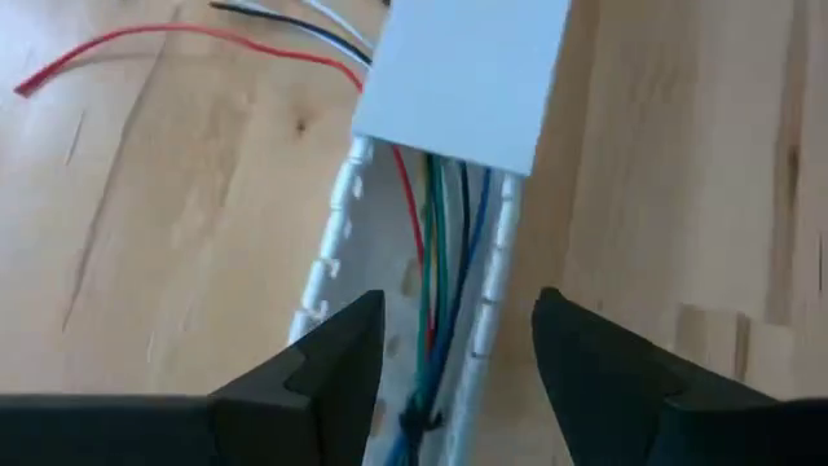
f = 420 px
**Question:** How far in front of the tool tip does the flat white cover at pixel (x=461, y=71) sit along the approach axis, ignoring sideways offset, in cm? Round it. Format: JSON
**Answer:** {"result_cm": 3}

